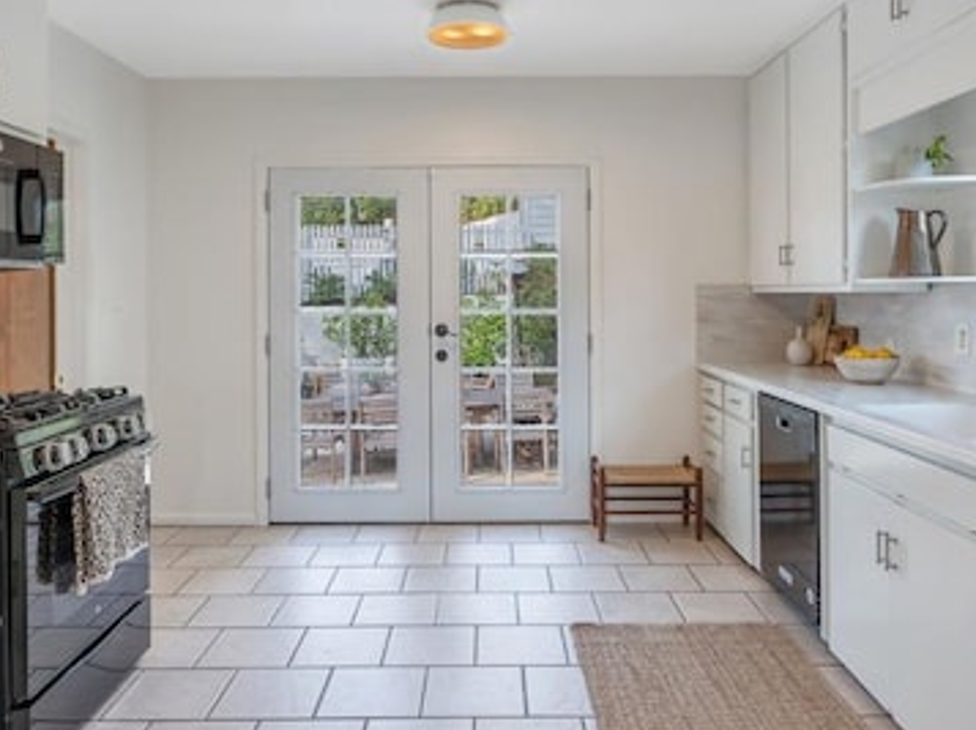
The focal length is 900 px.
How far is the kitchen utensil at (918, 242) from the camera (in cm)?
346.9
